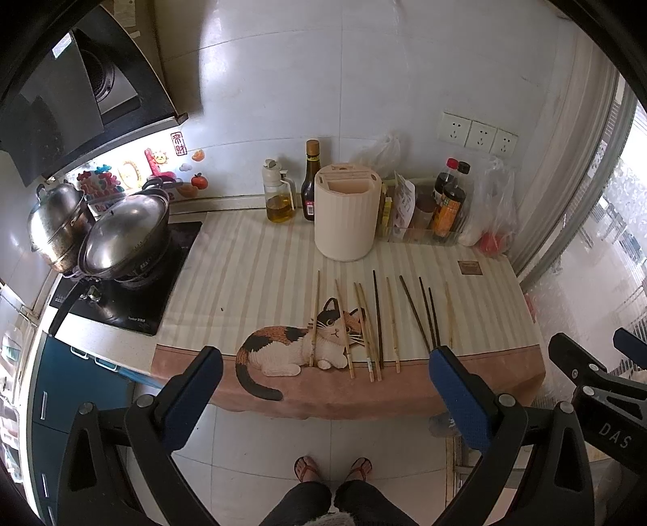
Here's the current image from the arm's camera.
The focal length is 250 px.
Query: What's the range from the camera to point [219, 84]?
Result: roughly 43.1 cm
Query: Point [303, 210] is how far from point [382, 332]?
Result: roughly 39.8 cm
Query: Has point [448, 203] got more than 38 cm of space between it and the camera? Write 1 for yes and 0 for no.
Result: 1
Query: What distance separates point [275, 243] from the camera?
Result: roughly 65.7 cm
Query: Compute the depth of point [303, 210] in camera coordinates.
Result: roughly 68.4 cm
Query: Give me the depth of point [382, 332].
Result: roughly 50.7 cm
